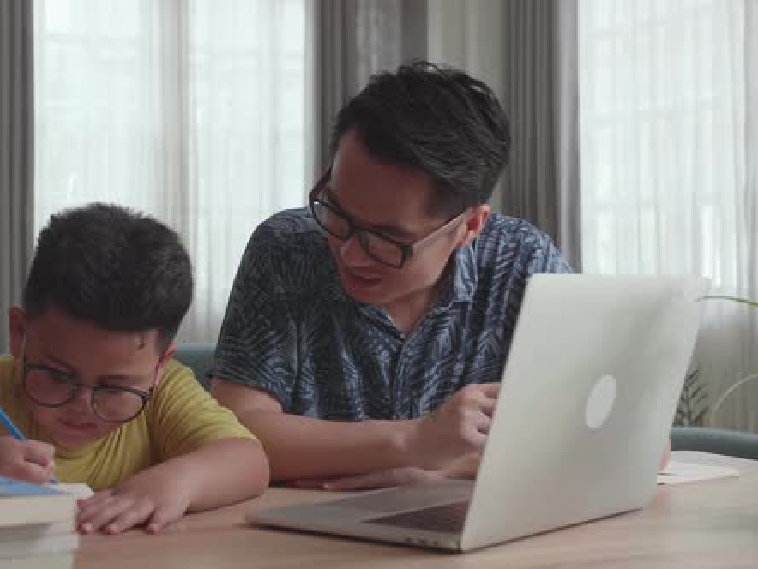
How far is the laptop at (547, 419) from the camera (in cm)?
107.3
